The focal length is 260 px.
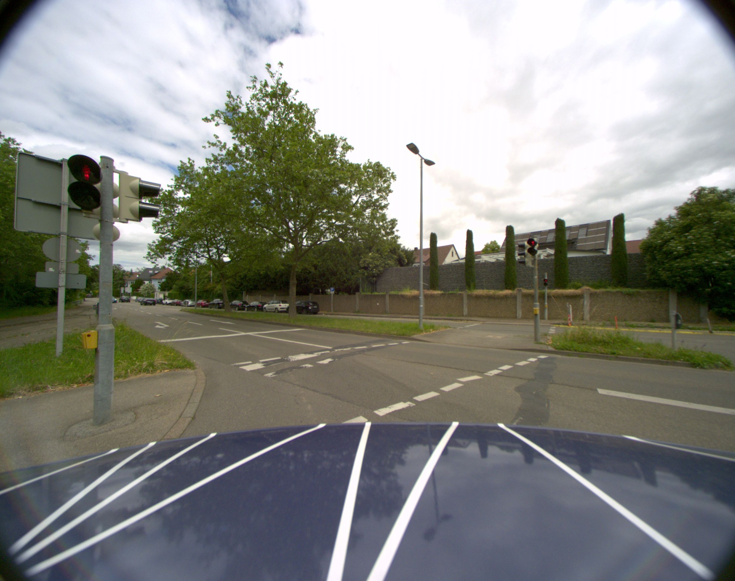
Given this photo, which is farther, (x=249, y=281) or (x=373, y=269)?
(x=249, y=281)

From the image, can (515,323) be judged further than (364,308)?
No

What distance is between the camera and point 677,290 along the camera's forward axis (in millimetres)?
15675

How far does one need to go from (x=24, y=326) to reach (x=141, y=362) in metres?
21.0

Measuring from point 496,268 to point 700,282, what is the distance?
11.7 m

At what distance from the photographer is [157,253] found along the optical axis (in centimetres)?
2460

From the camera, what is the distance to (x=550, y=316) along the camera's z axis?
1908 cm

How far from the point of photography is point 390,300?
27.0 metres

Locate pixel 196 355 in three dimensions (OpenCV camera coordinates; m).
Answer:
(-5.02, 1.81, 7.49)

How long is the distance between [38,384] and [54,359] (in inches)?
89.4

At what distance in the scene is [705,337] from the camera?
11.4 meters

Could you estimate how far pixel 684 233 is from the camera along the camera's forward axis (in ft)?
49.7

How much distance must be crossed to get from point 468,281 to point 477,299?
2599mm

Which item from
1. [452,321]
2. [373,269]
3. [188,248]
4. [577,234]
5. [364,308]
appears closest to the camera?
[452,321]

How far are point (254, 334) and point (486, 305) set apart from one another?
17793mm

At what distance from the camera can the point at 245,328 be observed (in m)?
14.9

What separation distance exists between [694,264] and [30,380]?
2640 cm

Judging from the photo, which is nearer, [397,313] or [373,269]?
[397,313]

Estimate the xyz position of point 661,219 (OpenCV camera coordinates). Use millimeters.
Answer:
(18264, -4605, 16137)

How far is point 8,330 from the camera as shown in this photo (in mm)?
14683

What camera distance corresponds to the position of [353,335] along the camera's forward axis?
11.8m

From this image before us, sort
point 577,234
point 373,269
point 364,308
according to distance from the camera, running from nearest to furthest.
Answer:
point 364,308
point 373,269
point 577,234

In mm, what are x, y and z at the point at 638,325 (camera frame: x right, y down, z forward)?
(16235, 1921, 15545)
